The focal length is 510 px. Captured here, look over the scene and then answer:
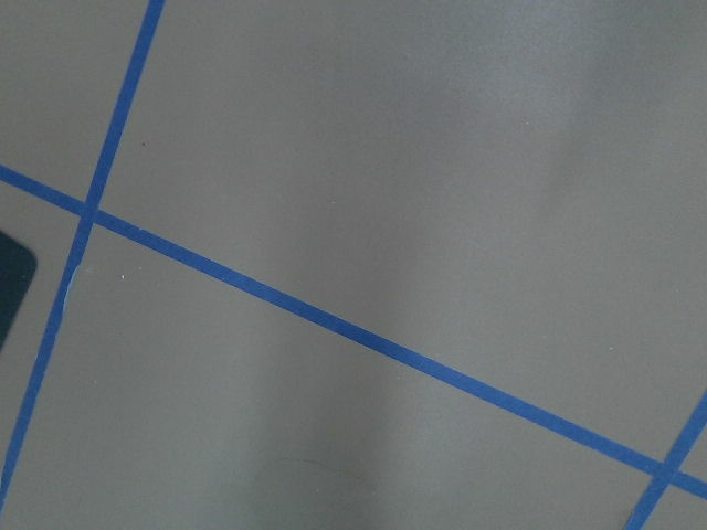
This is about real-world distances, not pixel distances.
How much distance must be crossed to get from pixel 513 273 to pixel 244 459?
21.8 cm

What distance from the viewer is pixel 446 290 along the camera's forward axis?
312 millimetres

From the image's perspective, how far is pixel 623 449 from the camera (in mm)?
310

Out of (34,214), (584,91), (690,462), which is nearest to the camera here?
(584,91)

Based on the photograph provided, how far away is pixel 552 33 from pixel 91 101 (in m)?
0.284

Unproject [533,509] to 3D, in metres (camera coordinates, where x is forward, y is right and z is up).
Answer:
(0.325, 0.114, -0.157)

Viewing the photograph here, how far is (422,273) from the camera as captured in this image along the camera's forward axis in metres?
0.313

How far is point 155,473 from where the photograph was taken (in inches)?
14.22

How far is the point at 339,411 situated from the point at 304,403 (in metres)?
0.024

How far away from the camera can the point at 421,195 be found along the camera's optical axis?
0.306m

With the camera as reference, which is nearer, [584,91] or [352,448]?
[584,91]

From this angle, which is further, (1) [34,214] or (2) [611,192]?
(1) [34,214]

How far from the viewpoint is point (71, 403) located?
0.363 m

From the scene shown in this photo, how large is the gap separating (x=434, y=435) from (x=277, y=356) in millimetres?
113

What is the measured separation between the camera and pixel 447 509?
33.3 centimetres

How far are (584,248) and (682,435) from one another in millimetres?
128

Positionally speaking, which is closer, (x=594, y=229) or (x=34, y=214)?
(x=594, y=229)

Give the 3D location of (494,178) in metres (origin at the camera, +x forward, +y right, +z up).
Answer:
(0.298, 0.082, 0.050)

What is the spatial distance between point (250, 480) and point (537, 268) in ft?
0.779

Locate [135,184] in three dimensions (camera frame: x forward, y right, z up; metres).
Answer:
(0.332, -0.142, 0.051)

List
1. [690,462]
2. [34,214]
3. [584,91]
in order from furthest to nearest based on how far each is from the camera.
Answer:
[34,214], [690,462], [584,91]

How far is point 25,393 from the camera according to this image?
14.46 inches

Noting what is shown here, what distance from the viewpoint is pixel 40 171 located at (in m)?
0.340
